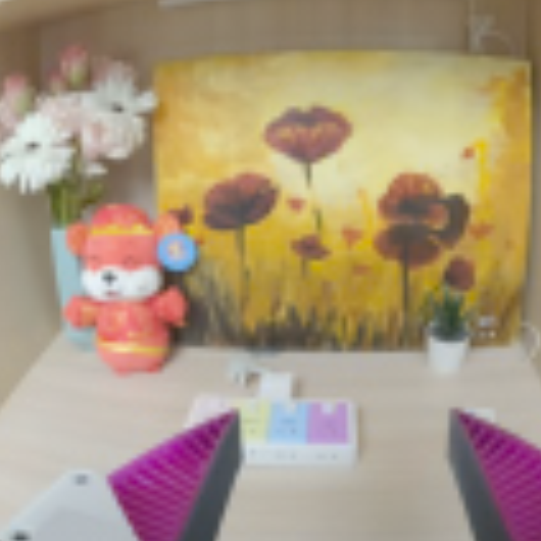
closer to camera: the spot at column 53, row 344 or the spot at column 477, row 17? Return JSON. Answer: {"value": "spot at column 477, row 17"}
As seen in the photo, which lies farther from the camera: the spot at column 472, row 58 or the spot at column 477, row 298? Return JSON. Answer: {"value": "spot at column 477, row 298"}
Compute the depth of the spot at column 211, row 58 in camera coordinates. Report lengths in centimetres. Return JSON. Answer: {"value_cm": 67.5}
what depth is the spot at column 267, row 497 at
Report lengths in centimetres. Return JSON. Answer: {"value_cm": 52.6}
